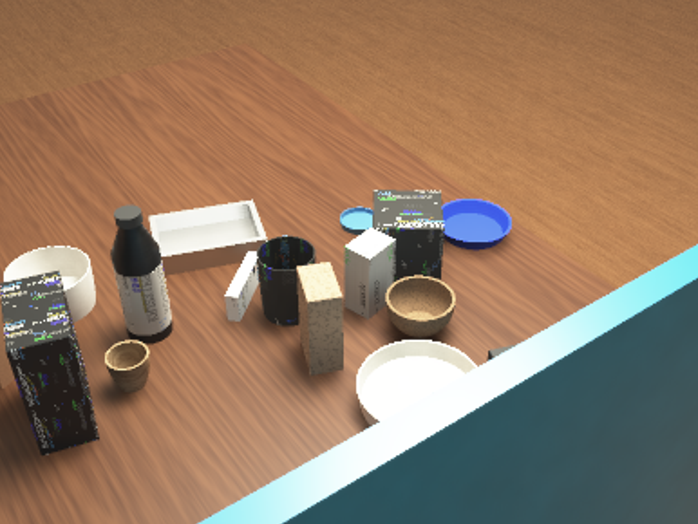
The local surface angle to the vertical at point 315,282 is 90 deg.
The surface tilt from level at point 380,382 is 1 deg.
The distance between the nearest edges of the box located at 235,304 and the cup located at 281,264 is 1.9cm.
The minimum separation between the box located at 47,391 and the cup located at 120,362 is 2.4cm.
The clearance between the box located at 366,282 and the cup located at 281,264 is 3.6cm.
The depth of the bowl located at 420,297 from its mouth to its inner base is 4.3cm.
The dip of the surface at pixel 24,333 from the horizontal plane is 0 deg.
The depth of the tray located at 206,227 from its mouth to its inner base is 2.4cm.
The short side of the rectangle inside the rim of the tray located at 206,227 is 8.7cm.
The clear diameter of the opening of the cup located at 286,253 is 6.9cm.
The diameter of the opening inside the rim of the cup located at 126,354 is 4.3cm.
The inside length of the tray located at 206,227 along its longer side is 13.4cm.
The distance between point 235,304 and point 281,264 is 8.0cm.
